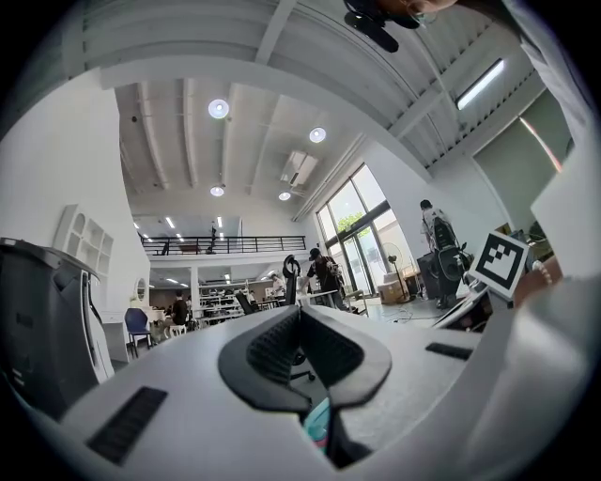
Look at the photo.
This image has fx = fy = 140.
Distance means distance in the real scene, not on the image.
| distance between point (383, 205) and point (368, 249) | 157 cm. |
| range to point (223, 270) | 579 cm. |
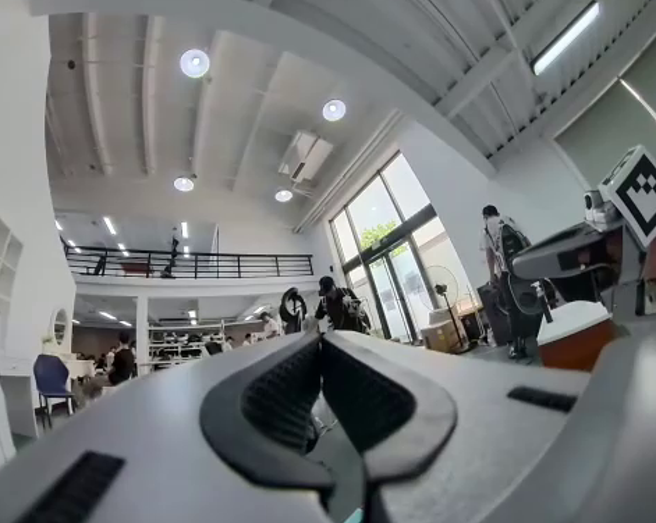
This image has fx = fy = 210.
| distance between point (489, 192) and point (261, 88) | 513 cm. |
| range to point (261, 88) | 364 cm. |
